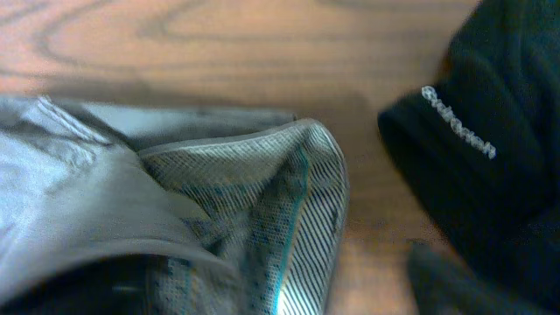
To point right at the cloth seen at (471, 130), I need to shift four inches right and one inch up.
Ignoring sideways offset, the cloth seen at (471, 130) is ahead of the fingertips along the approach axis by three inches.
